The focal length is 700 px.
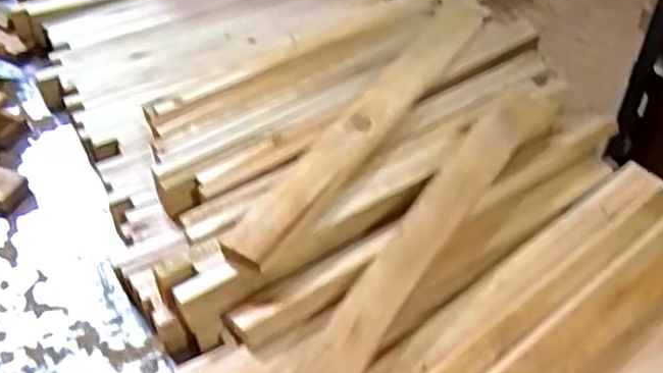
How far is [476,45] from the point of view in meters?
0.898

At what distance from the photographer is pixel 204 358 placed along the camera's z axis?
639mm

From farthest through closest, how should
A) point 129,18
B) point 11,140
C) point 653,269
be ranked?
point 129,18, point 11,140, point 653,269

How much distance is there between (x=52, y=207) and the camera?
87.3 cm

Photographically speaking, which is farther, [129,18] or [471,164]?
[129,18]

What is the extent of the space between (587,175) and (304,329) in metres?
0.373

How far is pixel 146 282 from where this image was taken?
2.346 feet

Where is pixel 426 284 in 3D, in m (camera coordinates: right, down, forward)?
(0.093, 0.096, 0.678)

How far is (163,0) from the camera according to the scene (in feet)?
3.631

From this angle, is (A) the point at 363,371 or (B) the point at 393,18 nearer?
(A) the point at 363,371

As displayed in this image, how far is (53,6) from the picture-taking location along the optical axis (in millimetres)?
1092

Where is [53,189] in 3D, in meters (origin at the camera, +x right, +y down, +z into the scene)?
(-0.358, 0.003, 0.902)

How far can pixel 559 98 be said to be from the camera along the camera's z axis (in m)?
0.842

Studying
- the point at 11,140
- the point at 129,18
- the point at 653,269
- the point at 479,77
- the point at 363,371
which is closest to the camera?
the point at 363,371

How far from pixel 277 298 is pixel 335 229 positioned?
96mm

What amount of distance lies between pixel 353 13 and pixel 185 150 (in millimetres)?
389

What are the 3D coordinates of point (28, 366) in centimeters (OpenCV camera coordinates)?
(-30.7, 18.2, 70.5)

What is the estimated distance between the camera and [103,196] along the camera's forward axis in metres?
0.867

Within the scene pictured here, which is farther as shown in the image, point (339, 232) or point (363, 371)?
point (339, 232)

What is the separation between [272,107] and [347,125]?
0.114 meters

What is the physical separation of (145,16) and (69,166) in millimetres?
287

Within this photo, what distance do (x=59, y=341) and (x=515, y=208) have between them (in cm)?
49.9

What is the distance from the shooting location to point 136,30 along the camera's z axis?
3.459 ft
